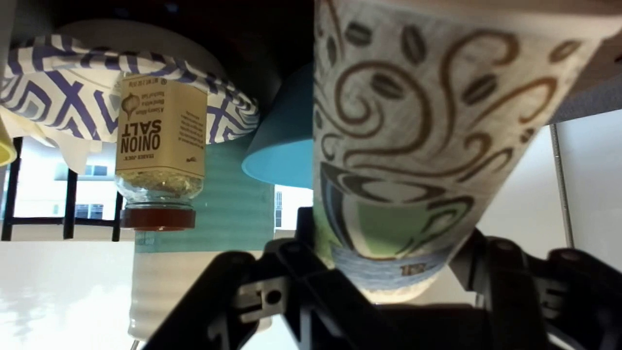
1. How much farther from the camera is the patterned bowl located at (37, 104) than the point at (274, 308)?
4.1 inches
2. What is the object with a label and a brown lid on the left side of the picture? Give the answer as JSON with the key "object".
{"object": "jar of onion salt"}
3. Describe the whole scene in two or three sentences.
A black gripper is at the bottom of the view, with a paper cup decorated with brown swirls and coffee beans right by its fingers. To the left are a jar of onion salt, a blue and white patterned bowl and a plain blue item. Behind them are a teal and white object and a bright window with dark bars.
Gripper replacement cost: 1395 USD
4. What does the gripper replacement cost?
1395 USD
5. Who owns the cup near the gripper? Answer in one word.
Unknown
